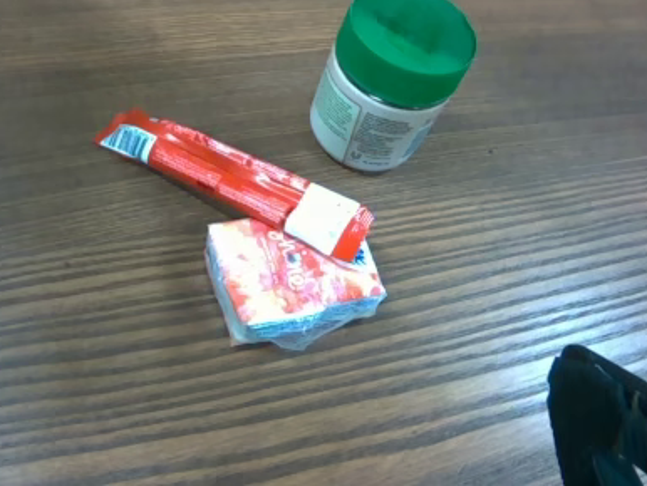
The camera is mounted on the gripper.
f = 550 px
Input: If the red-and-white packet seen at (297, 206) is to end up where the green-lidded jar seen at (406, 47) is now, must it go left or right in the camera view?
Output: Right.
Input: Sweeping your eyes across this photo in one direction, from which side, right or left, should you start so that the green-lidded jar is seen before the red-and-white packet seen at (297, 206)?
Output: Right.
